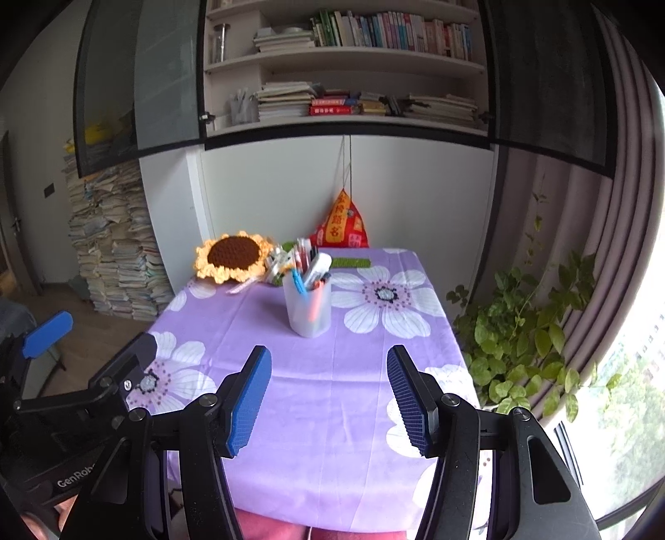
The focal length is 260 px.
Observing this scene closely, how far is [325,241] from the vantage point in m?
0.75

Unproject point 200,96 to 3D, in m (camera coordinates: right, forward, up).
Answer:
(-0.441, 0.612, 0.633)

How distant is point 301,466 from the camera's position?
236 mm

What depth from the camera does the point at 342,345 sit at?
402mm

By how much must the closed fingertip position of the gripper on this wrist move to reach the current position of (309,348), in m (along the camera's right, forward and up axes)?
(-0.034, 0.269, -0.066)

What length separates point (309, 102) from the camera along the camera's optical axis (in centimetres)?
68.5

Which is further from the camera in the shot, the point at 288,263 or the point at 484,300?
the point at 484,300

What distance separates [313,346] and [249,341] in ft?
0.36

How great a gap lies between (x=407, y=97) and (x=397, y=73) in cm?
21.1

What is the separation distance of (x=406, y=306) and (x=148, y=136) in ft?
3.31

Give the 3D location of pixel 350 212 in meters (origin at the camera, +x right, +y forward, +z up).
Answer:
(0.058, 0.739, 0.213)

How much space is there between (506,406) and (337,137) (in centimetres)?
85.5

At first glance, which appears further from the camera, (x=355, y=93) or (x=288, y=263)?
(x=355, y=93)

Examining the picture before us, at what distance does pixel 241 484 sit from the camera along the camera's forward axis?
211 millimetres

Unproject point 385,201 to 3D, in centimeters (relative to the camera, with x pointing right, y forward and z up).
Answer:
(18.3, 81.6, 27.7)

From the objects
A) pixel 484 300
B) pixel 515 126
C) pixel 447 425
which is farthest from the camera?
pixel 484 300

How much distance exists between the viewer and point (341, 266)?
1.986 ft

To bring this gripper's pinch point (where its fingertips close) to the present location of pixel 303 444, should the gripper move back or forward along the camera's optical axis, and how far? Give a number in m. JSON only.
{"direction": "forward", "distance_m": 0.131}

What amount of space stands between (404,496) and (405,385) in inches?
9.08

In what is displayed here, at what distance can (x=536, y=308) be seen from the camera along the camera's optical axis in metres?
0.51

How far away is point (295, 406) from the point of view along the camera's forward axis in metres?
0.31

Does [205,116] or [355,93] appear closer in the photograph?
[205,116]

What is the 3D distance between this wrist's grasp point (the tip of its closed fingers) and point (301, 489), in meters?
0.21

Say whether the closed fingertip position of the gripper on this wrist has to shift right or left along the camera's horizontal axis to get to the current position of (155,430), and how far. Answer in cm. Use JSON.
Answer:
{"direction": "left", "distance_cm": 6.1}

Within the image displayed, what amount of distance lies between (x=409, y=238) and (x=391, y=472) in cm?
78.7

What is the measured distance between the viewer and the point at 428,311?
465 mm

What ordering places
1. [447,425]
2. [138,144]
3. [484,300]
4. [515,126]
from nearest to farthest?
1. [447,425]
2. [515,126]
3. [138,144]
4. [484,300]
